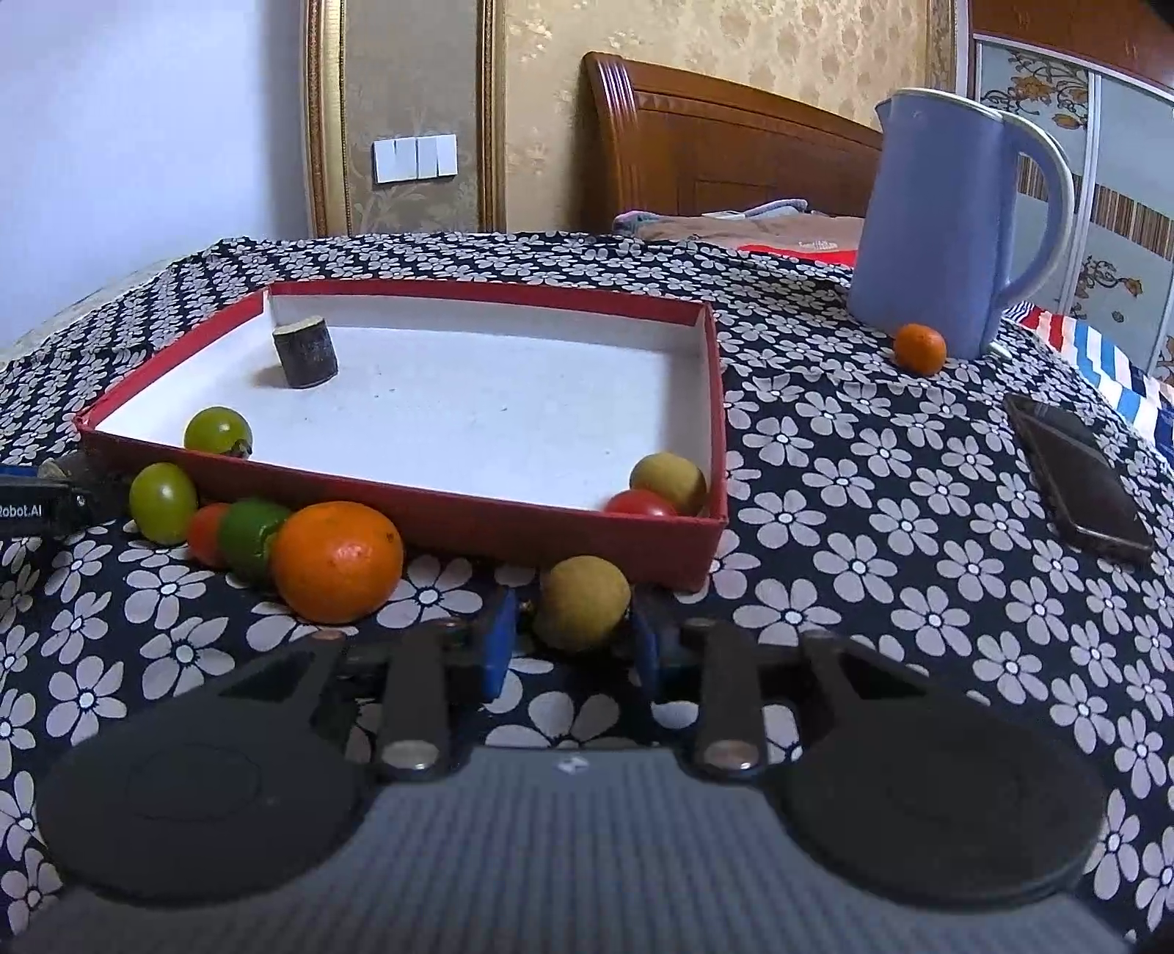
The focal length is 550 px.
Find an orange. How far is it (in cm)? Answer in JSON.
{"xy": [336, 558], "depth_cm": 15.0}
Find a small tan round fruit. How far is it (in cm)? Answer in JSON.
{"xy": [585, 591], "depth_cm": 13.8}
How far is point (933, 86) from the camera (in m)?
1.743
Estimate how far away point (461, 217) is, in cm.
108.4
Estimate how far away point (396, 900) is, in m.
0.035
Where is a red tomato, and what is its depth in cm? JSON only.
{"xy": [633, 498], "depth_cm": 18.7}
